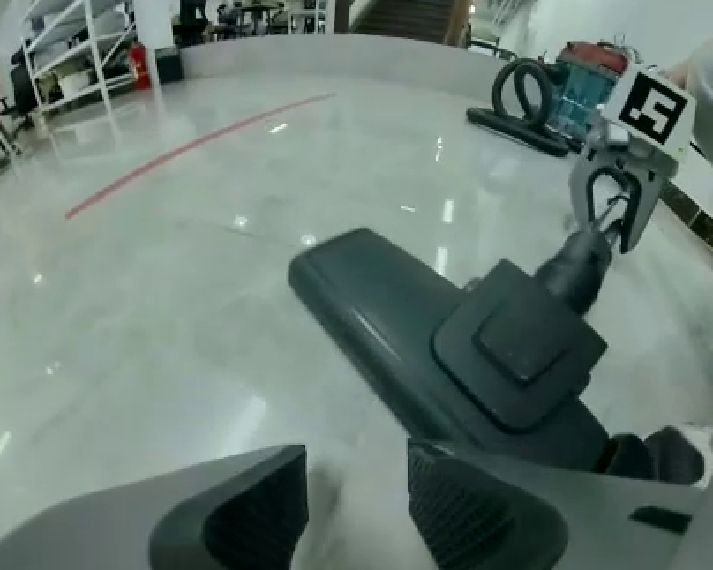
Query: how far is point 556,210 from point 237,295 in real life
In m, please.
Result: Estimated: 0.437 m.
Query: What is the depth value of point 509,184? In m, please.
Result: I'd say 0.385 m.
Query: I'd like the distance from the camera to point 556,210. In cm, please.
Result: Close to 34.7 cm.
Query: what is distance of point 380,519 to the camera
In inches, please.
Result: Close to 3.6 in.
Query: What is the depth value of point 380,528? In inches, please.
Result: Roughly 3.5 in from the viewpoint.
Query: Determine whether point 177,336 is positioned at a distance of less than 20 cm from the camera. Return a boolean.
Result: true
